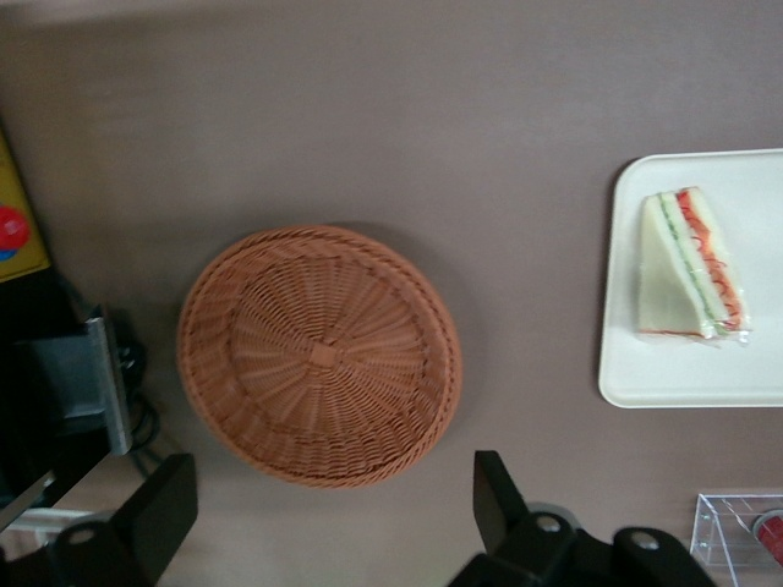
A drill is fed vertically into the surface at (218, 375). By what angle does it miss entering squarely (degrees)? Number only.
58
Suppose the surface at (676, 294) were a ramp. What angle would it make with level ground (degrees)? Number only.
82
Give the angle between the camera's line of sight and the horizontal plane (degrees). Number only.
72
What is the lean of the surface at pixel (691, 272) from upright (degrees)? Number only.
43
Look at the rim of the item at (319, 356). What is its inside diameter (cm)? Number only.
27.4
